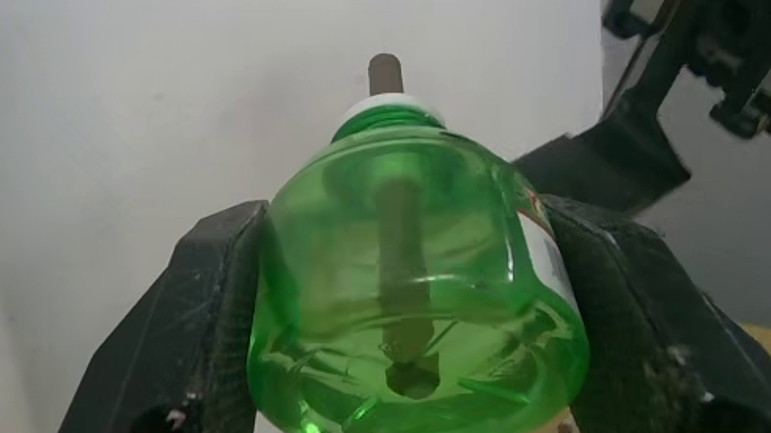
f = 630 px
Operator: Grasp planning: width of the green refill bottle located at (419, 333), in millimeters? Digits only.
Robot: 46
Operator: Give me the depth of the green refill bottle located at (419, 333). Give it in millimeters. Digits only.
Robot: 75
